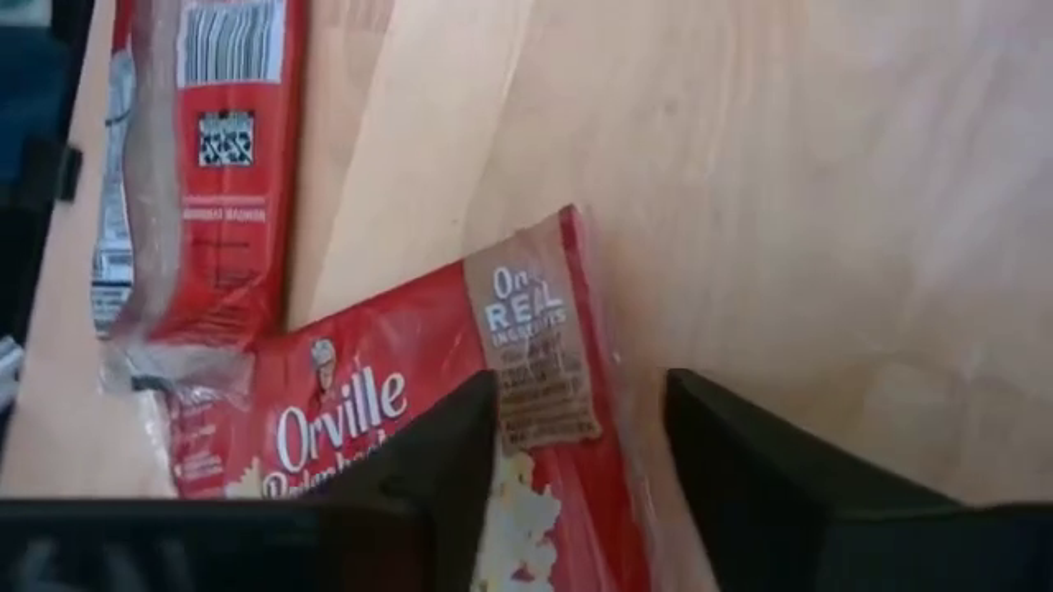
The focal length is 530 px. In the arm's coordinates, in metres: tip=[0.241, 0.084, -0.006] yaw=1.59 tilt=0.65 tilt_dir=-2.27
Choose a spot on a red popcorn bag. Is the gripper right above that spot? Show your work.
Red popcorn bag: at (206, 180)
Where the gripper would land: (580, 390)
Gap right in the picture ≈ -0.114 m
Gap up in the picture ≈ 0.056 m
Picture right, in the arm's axes = (cos(yaw), sin(yaw)) = (cos(1.59), sin(1.59)) = (-0.019, 1.000)
Picture up, in the arm's axes = (-sin(yaw), cos(yaw)) = (-1.000, -0.019)
Move = gap right × picture right + gap up × picture up = -0.114 × (-0.019, 1.000) + 0.056 × (-1.000, -0.019) = (-0.054, -0.115) m
New position = tip + move = (0.241, 0.084) + (-0.054, -0.115) = (0.187, -0.031) m
Length of the move = √((-0.054)² + (-0.115)²) = 0.127 m
Lined up (within 0.02 m)? 0.127 ≥ 0.02, so no
